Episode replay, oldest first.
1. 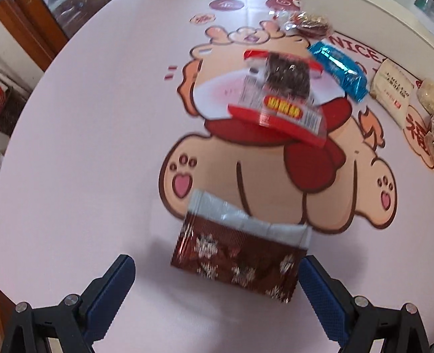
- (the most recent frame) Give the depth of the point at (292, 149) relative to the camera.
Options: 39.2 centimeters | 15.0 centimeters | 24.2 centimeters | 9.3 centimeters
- 15.0 centimeters
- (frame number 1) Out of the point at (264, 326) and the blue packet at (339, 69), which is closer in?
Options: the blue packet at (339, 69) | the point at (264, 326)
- the point at (264, 326)
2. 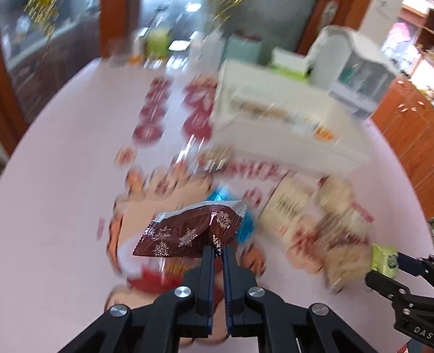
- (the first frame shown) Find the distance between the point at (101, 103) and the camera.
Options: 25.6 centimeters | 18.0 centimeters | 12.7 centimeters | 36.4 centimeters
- 18.0 centimeters
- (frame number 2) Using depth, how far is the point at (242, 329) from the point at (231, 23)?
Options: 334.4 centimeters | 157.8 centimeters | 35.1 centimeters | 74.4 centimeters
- 74.4 centimeters
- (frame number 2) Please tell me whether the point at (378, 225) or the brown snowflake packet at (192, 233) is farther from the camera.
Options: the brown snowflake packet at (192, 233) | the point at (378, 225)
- the point at (378, 225)
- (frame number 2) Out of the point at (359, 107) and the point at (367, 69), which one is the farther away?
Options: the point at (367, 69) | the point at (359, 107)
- the point at (359, 107)
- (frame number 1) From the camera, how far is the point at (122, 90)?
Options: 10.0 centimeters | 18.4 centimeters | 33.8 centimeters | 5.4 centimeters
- 18.4 centimeters
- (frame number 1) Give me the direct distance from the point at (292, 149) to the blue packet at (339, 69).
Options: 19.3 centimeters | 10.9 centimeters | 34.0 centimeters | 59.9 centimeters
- 10.9 centimeters
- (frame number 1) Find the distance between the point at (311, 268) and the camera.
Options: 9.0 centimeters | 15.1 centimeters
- 9.0 centimeters
